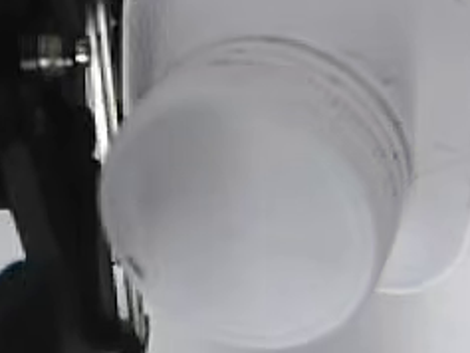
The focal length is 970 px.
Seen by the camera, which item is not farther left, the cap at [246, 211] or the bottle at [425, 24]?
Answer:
the bottle
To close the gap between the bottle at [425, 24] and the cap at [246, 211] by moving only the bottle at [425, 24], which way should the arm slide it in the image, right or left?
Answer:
left
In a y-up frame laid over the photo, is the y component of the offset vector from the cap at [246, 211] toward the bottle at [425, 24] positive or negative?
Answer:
positive
